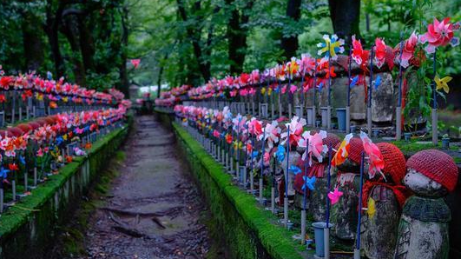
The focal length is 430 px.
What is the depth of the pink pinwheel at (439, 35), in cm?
238.7
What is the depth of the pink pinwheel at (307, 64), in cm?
425.8
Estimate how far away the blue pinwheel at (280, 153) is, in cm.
331.2
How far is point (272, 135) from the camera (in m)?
3.668
